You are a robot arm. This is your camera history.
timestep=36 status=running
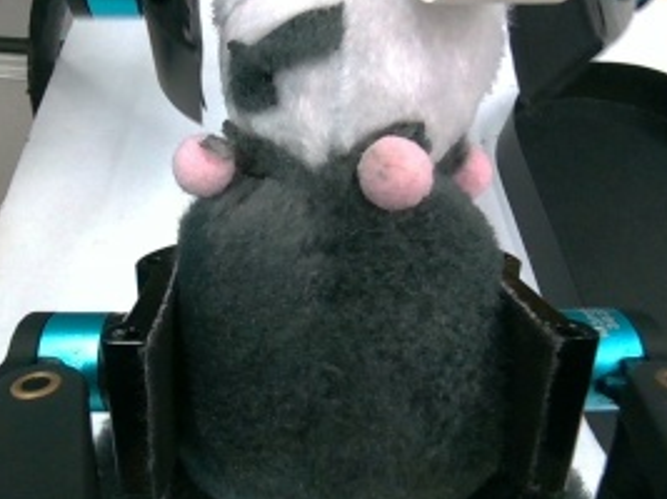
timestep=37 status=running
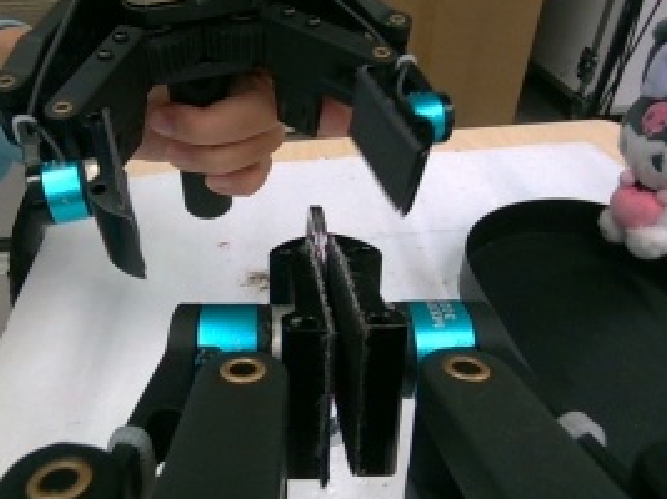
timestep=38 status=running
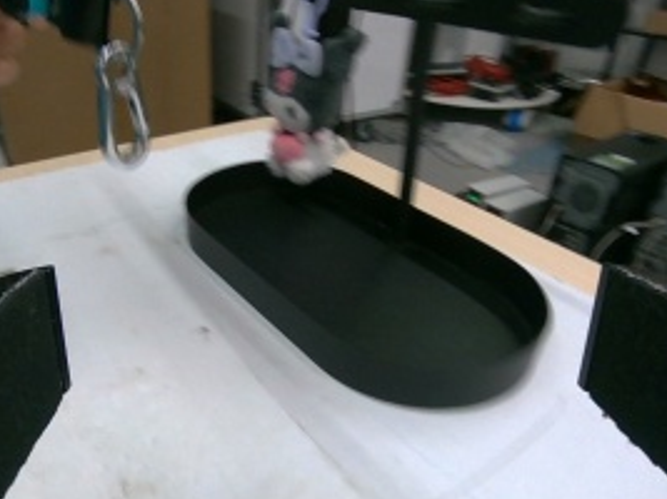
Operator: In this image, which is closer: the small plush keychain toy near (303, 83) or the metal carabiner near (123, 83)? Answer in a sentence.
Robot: For the small plush keychain toy near (303, 83) versus the metal carabiner near (123, 83), closer to the camera is the metal carabiner.
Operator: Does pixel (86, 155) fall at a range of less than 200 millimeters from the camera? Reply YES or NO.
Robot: NO
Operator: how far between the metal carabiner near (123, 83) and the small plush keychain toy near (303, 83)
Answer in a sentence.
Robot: The metal carabiner near (123, 83) and the small plush keychain toy near (303, 83) sit about 228 millimeters from each other.
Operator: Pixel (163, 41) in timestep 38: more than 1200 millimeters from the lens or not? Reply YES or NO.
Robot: YES
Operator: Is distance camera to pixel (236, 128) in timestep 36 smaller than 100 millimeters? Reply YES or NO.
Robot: YES
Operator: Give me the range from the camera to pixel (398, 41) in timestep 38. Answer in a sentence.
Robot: Seen from the camera, pixel (398, 41) in timestep 38 lies at a depth of 2616 millimeters.
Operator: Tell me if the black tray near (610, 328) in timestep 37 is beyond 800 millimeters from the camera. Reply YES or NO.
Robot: NO
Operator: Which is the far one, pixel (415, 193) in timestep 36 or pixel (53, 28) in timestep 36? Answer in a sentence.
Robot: Comparing pixel (53, 28) in timestep 36 and pixel (415, 193) in timestep 36, the more distant object is pixel (53, 28) in timestep 36.
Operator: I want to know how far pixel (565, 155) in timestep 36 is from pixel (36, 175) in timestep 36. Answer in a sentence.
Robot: As the crow flies, pixel (565, 155) in timestep 36 to pixel (36, 175) in timestep 36 is 331 millimeters.
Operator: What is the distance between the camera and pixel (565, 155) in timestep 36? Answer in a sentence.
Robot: Measured from the camera, pixel (565, 155) in timestep 36 is 370 millimeters away.
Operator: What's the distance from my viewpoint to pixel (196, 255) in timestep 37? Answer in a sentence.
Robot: Pixel (196, 255) in timestep 37 lies at roughly 398 millimeters from the camera.
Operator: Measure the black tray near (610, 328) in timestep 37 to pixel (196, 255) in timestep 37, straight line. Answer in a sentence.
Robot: From the black tray near (610, 328) in timestep 37 to pixel (196, 255) in timestep 37 it is 277 millimeters.
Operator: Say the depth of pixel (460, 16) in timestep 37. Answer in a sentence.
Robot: The camera is separated from pixel (460, 16) in timestep 37 by 1868 millimeters.
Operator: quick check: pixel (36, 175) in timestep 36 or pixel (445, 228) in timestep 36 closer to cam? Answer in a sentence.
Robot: In the depth comparison of pixel (36, 175) in timestep 36 and pixel (445, 228) in timestep 36, the closer one is pixel (445, 228) in timestep 36.
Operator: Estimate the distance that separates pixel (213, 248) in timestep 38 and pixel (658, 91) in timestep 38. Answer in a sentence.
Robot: The 3D distance between pixel (213, 248) in timestep 38 and pixel (658, 91) in timestep 38 comes to 2578 millimeters.
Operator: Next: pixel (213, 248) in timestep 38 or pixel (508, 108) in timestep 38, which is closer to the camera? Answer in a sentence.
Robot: Weighing pixel (213, 248) in timestep 38 against pixel (508, 108) in timestep 38 for camera distance, the nearer is pixel (213, 248) in timestep 38.
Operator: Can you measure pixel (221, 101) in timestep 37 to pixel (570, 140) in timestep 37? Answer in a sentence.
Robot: The vector from pixel (221, 101) in timestep 37 to pixel (570, 140) in timestep 37 has a length of 487 millimeters.
